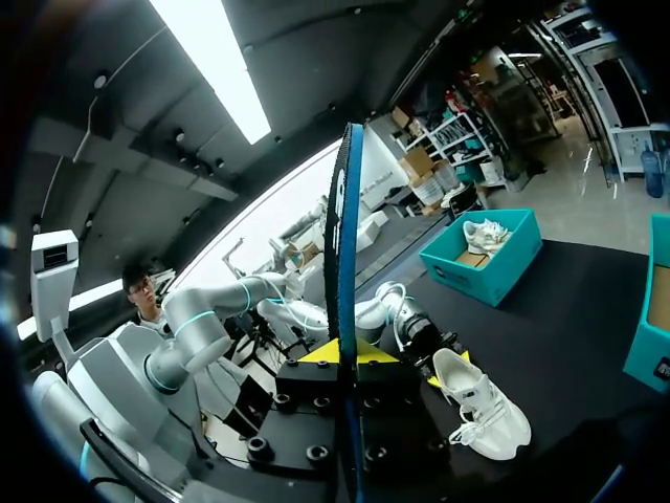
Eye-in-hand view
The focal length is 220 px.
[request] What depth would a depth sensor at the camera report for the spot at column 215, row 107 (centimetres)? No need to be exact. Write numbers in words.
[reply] one hundred ninety-nine centimetres
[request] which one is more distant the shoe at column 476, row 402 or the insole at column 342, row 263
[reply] the shoe
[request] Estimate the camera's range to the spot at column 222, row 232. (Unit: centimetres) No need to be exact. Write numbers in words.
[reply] four hundred forty-two centimetres
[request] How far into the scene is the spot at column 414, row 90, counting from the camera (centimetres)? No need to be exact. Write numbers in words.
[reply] three hundred fifty-six centimetres
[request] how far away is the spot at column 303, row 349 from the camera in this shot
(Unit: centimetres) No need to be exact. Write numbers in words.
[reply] one hundred ninety-three centimetres
